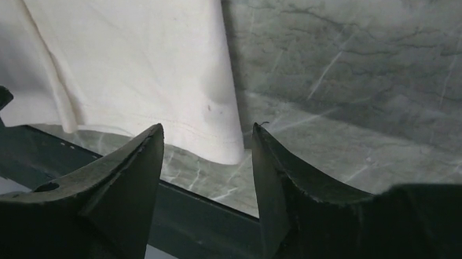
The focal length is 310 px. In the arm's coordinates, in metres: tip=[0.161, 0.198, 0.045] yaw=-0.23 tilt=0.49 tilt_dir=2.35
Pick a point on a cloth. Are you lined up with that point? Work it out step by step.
Cloth: at (91, 10)
Where the gripper would land: (229, 101)
Offset right in the picture: about -0.093 m
Offset up in the picture: about 0.036 m
Picture right, in the arm's axes = (cos(yaw), sin(yaw)) = (cos(-0.23), sin(-0.23)) = (0.974, -0.228)
Picture up, in the arm's axes = (-sin(yaw), cos(yaw)) = (0.228, 0.974)
Move = offset right * picture right + offset up * picture up = -0.093 * (0.974, -0.228) + 0.036 * (0.228, 0.974) = (-0.082, 0.056) m
Goal = tip + move = (0.161, 0.198) + (-0.082, 0.056) = (0.079, 0.254) m
Length of the move = sqrt((-0.082)^2 + 0.056^2) = 0.099 m
Lined up (within 0.02 m)? 0.099 >= 0.02, so no
